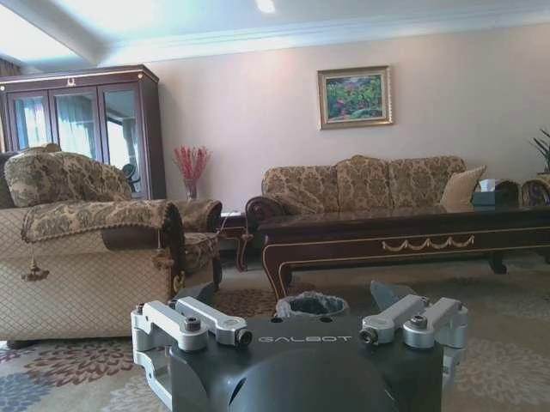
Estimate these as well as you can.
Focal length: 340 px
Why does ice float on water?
Ice floats because it is less dense than liquid water.
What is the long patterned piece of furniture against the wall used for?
Sitting
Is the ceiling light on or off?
On
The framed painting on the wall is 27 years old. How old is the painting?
The painting is 27 years old.
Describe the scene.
This is a traditionally furnished living room with patterned sofas, dark wooden furniture and a floral carpet. A gold-framed painting hangs on the pale wall, and a vase of red stems stands in the corner. Part of a robot with metal grippers is visible in the foreground.
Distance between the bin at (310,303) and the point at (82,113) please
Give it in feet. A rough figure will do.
11 ft
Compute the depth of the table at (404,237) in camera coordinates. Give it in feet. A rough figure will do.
5 ft
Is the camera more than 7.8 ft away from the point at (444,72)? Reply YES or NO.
YES
